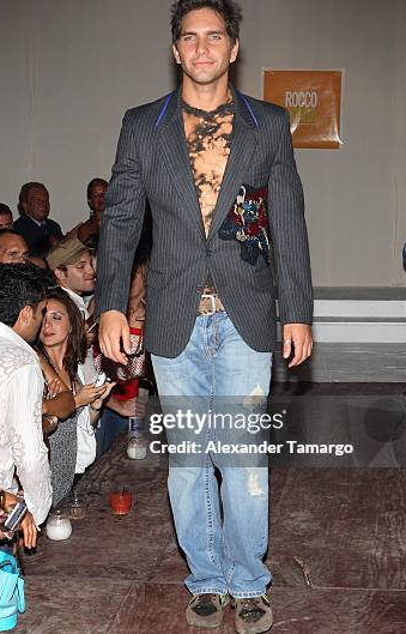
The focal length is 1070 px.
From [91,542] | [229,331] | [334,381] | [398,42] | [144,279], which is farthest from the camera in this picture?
[398,42]

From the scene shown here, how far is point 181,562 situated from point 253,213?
4.47 ft

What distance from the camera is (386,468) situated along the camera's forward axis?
4878 mm

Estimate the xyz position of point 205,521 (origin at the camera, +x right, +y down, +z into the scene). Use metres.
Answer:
(0.01, 0.57, 3.00)

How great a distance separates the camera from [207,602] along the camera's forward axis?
3057 millimetres

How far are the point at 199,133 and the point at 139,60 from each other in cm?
765

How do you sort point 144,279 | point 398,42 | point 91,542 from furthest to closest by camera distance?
point 398,42
point 144,279
point 91,542

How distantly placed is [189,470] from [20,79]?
8120 mm

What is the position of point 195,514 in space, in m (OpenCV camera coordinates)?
(-0.02, 0.55, 2.99)

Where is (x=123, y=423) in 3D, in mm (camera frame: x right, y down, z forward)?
(-410, 552, 5558)

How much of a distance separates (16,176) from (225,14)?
7.85 metres

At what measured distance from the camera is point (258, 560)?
117 inches

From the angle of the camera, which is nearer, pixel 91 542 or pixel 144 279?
pixel 91 542

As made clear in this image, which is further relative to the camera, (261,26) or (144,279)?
(261,26)

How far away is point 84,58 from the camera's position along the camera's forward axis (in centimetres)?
1036

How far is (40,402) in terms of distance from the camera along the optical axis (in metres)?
3.26

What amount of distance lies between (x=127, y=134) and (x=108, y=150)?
7.58 m

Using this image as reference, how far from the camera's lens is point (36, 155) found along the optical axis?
1049 cm

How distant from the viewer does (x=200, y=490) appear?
299 cm

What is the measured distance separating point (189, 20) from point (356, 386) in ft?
16.0

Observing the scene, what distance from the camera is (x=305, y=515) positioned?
421 cm

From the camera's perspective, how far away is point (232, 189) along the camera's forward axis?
2.87 metres
